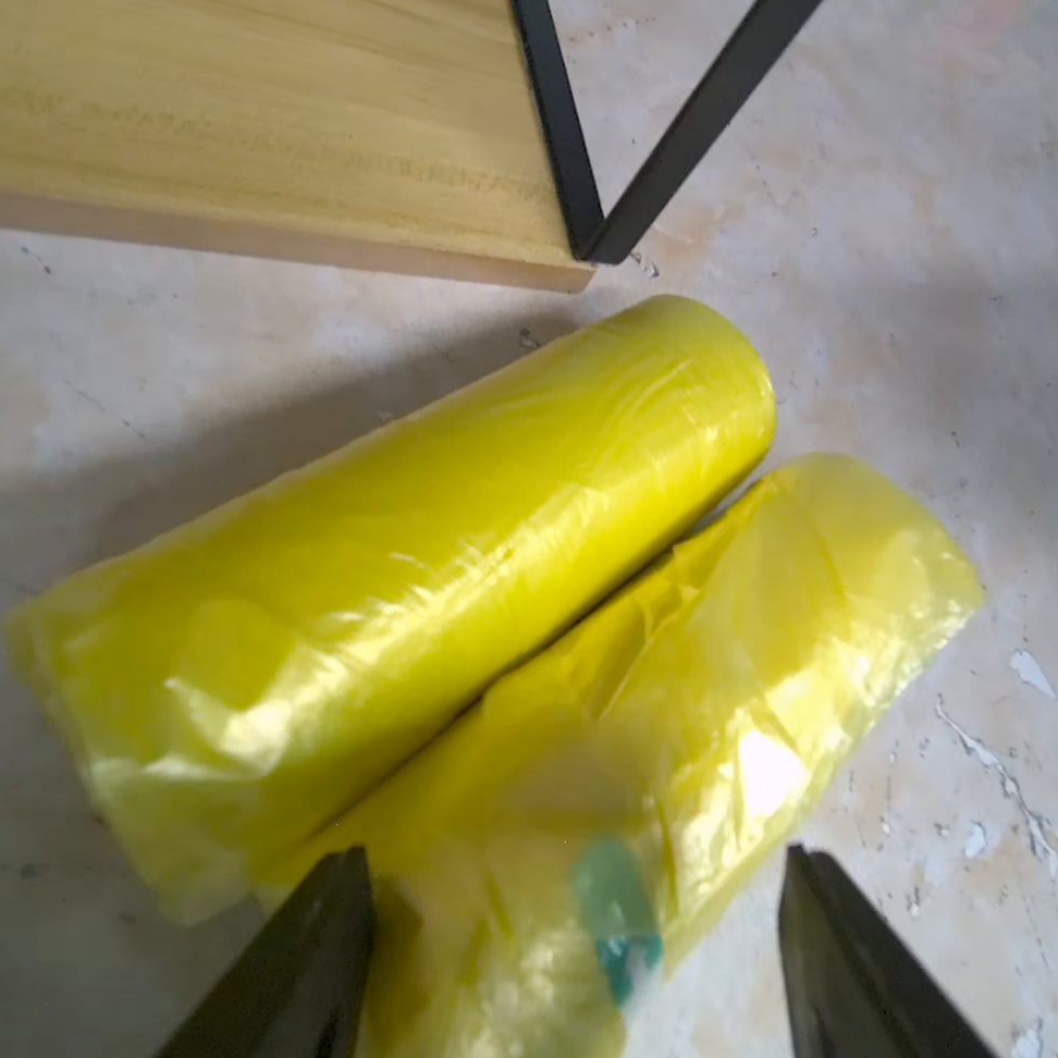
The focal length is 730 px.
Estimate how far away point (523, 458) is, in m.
0.129
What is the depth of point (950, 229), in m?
0.336
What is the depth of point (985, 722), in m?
0.224
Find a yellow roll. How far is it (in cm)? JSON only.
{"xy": [576, 827], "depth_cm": 10.0}
